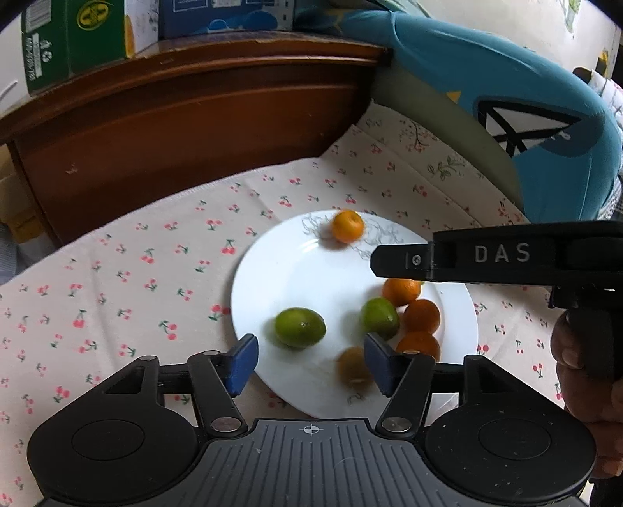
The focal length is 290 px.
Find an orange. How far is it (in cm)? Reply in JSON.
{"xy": [347, 224], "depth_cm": 25.2}
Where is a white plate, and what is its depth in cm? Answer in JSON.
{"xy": [295, 266], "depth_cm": 24.7}
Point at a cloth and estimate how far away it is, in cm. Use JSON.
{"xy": [146, 284], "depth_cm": 22.1}
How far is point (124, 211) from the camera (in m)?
0.296
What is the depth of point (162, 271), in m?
0.232
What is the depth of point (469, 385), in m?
0.072
